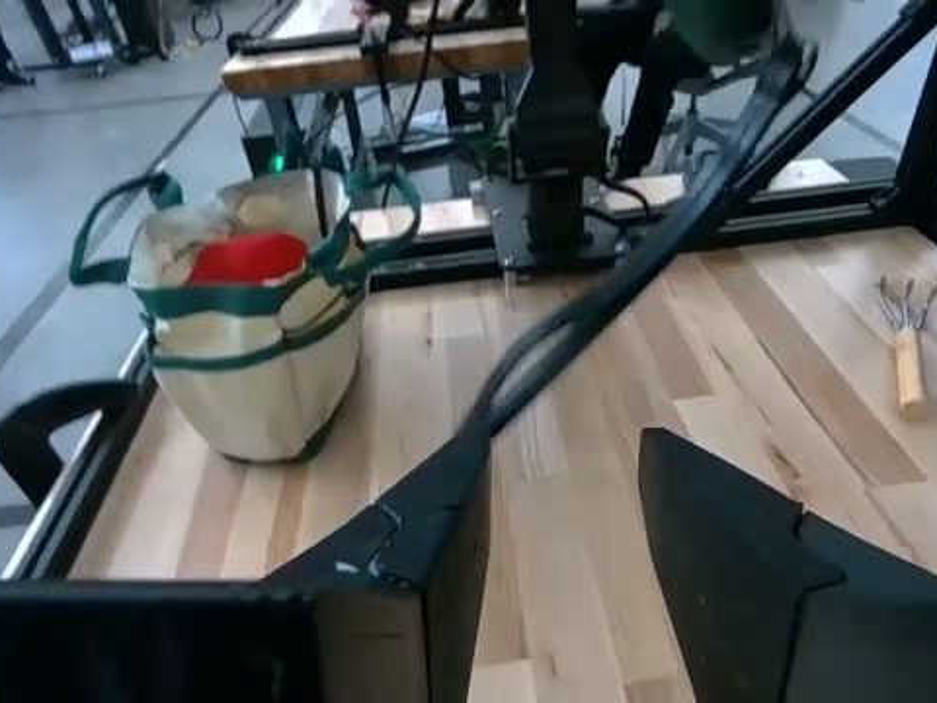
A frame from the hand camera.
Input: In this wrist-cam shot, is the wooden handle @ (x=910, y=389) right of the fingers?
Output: Yep
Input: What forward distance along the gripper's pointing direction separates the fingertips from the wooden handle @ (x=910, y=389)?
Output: Approximately 31.1 centimeters.
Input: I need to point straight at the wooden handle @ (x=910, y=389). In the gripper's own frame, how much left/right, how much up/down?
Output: Right 27.1 centimeters; down 11.6 centimeters.
